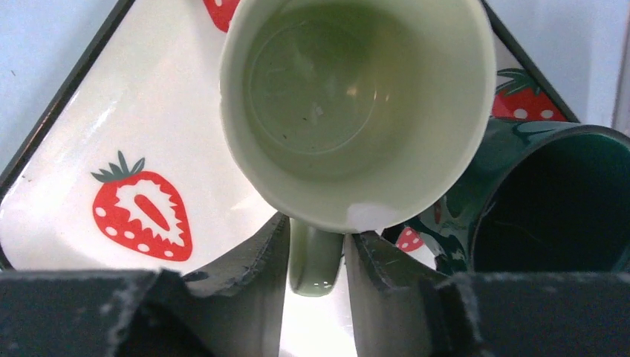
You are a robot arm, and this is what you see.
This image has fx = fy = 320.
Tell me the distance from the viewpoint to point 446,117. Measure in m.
0.113 m
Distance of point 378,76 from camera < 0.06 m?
No
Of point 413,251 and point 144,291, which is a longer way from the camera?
Point 413,251
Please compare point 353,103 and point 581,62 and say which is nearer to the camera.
Point 353,103
